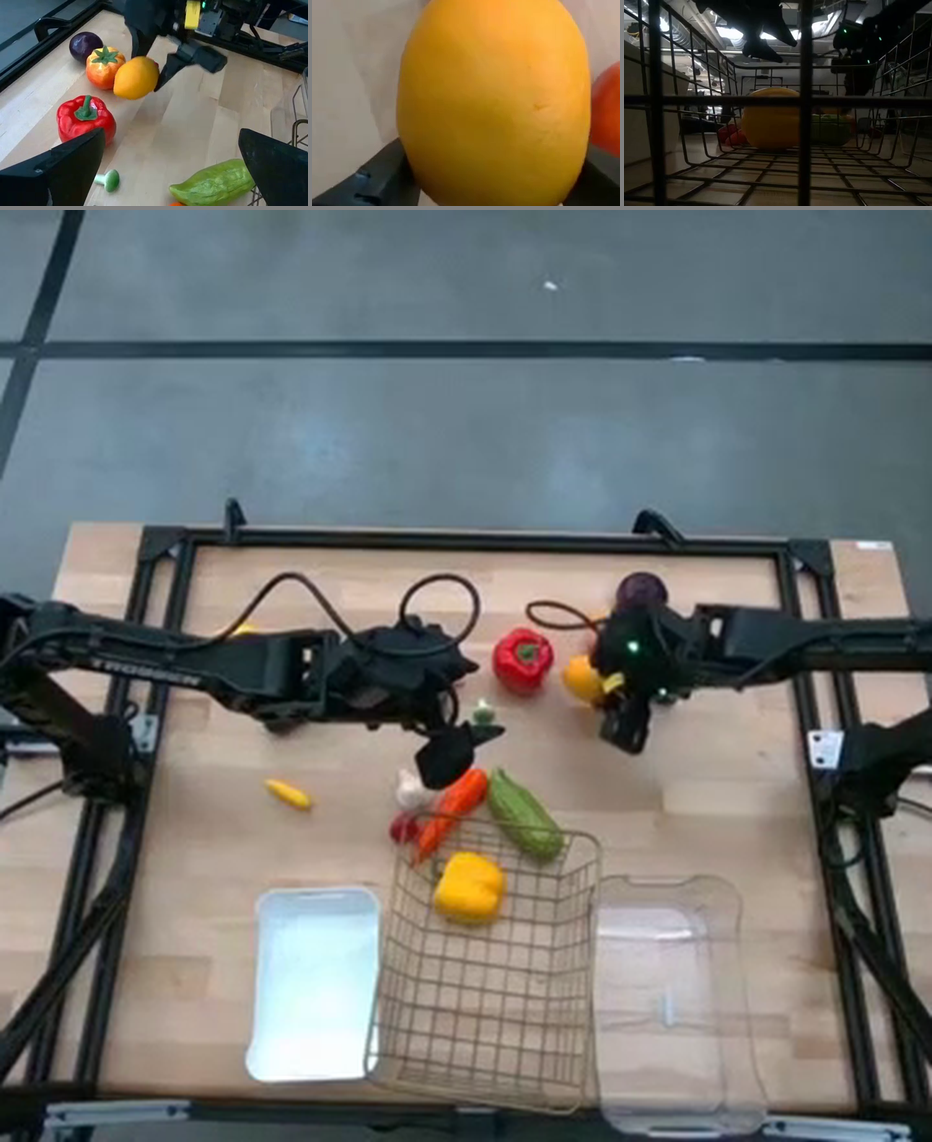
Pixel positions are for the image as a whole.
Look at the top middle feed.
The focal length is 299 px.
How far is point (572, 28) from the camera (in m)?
0.078
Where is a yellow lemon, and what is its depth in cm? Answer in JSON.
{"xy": [492, 94], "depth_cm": 6.7}
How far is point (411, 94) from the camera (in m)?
0.076
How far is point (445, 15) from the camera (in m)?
0.075
